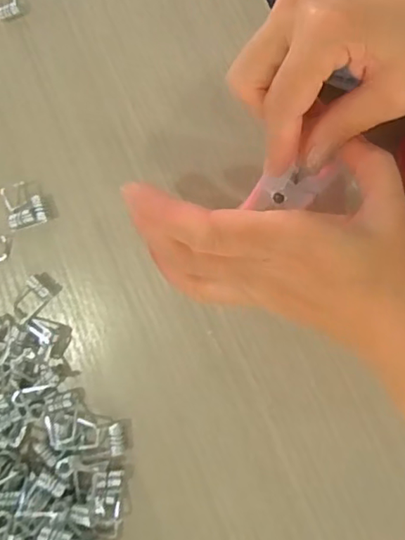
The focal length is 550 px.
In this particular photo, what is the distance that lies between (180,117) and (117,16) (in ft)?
0.24

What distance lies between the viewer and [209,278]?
26.5cm

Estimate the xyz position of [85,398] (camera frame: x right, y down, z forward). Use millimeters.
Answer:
(-56, 60, 326)

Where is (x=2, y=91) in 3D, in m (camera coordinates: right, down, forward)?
(-0.116, -0.106, 0.331)

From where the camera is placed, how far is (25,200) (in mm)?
323

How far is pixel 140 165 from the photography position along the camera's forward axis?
0.31 m

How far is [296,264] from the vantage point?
0.783 feet

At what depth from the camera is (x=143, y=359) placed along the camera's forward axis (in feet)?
1.05

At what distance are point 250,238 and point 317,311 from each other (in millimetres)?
45

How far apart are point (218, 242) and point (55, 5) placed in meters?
0.19

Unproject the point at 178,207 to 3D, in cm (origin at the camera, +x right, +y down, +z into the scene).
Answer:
(-1.0, -2.8, 23.9)

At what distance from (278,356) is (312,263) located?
0.08 meters

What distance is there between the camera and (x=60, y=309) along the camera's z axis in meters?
0.33

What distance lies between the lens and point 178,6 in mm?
302

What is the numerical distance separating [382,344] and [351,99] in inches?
4.17

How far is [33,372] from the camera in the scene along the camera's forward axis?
0.32 meters

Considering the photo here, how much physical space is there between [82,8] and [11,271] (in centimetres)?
15.2

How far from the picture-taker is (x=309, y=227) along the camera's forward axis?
0.23 meters
